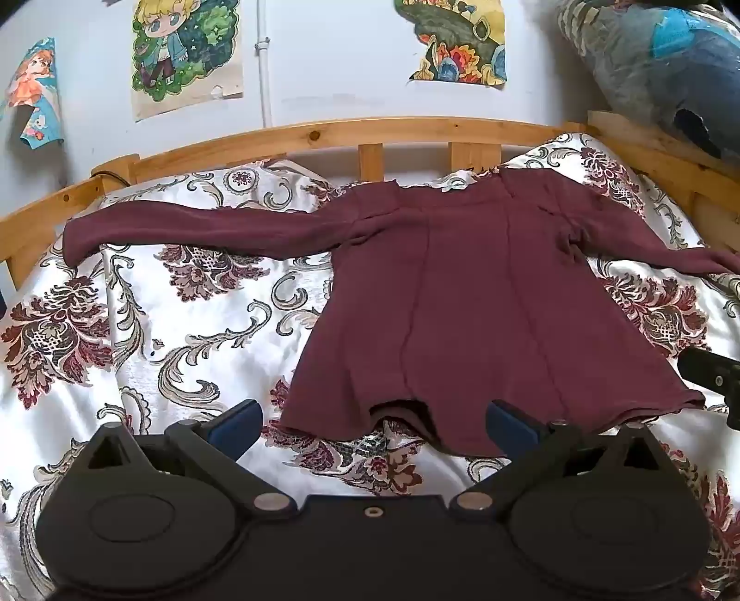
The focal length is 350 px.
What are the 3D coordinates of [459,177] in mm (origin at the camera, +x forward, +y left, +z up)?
(626, -168, 278)

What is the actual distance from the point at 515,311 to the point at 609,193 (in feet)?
1.18

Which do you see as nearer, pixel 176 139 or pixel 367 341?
pixel 367 341

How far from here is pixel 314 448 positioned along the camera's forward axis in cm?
23.6

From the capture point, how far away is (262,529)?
52 mm

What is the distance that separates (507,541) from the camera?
0.05 m

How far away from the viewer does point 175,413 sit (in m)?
0.23

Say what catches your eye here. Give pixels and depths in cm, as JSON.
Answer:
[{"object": "wall pipe", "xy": [265, 65], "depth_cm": 54.4}, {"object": "floral bedspread", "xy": [185, 324], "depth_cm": 32.6}, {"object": "wooden bed rail", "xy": [370, 134], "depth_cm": 60.4}]

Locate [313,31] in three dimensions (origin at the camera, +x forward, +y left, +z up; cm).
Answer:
(52.2, 12.6, 59.3)

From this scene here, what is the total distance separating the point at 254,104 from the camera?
1.923ft

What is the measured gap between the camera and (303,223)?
0.48 metres

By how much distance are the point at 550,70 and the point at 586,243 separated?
21.72 inches

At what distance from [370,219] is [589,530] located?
1.612 feet

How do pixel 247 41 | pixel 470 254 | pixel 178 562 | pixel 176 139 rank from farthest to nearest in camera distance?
1. pixel 176 139
2. pixel 247 41
3. pixel 470 254
4. pixel 178 562

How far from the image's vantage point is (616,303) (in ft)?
1.13

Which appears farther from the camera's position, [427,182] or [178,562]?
[427,182]

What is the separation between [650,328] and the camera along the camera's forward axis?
0.31 m

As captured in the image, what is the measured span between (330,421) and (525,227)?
1.323 feet
